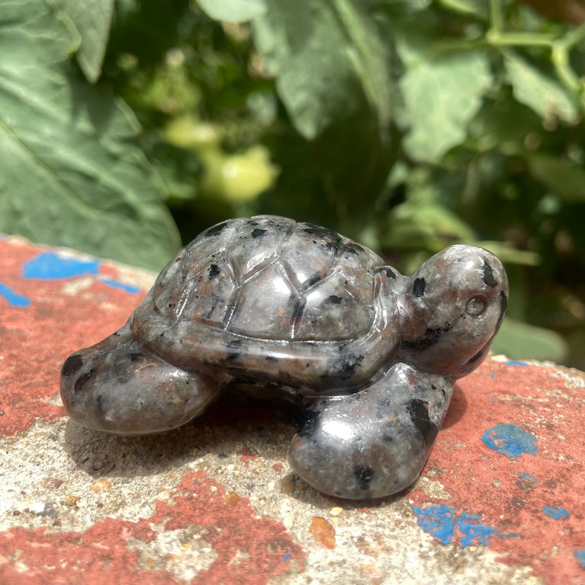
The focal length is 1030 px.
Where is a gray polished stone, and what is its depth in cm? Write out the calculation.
Pixel: (299, 347)
Opposite edges: (67, 359), (491, 341)
Apparent size = √((491 - 67)² + (359 - 341)²) = 424 px
Physical size ≈ 4.8 cm
Distance = focal length × physical size / apparent size = 1030 × 4.8 / 424 = 11.7 cm
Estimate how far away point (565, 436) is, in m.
0.125
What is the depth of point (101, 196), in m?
0.166
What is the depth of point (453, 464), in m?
0.119
